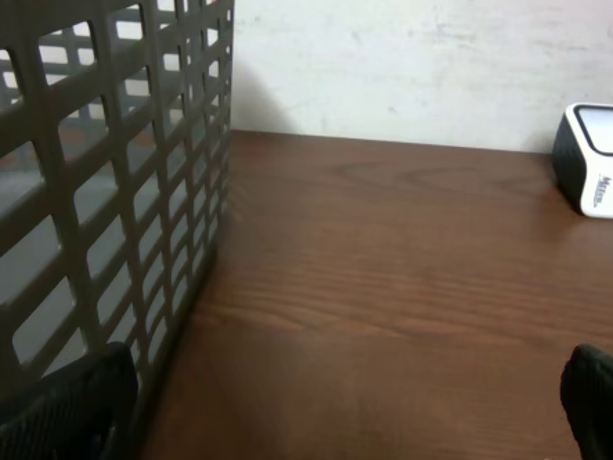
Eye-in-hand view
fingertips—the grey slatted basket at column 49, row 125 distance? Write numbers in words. four inches
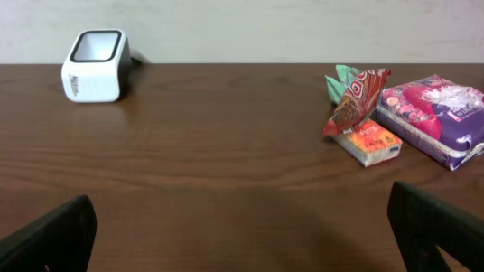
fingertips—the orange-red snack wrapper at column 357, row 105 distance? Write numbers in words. thirteen inches
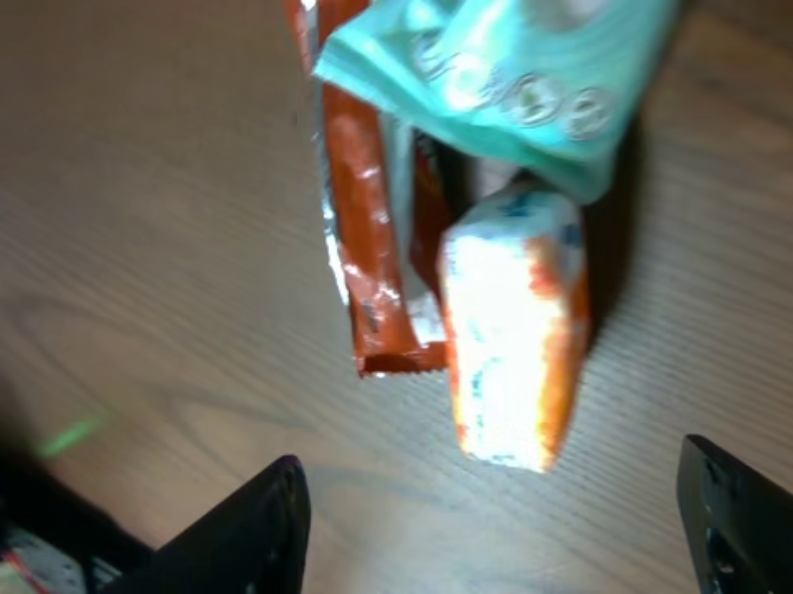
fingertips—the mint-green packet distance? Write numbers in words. three inches
